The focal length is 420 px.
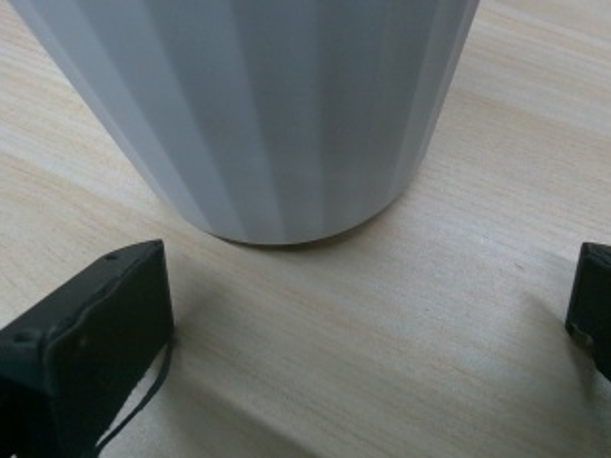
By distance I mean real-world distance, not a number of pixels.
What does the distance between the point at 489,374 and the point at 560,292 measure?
0.094 ft

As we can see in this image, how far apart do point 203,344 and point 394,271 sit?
4.9cm

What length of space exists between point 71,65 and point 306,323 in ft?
0.225

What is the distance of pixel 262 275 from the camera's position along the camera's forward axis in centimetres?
10.6

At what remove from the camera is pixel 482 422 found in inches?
3.44

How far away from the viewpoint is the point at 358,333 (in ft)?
0.321

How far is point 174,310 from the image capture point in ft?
0.336

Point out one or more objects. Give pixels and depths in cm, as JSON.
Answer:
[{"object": "cup", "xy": [254, 105], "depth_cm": 5.9}]

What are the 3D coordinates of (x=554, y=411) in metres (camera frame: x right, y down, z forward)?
(0.055, 0.040, 0.087)

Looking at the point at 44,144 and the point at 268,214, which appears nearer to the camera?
the point at 268,214

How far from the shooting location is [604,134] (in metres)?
0.120

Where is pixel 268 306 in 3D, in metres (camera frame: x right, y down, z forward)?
(-0.009, 0.019, 0.102)

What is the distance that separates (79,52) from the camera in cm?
5.7

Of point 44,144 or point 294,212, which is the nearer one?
point 294,212

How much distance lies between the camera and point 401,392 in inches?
3.58

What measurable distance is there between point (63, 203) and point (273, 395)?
79mm

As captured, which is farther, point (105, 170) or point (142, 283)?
point (105, 170)

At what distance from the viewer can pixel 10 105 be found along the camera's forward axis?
5.41 inches
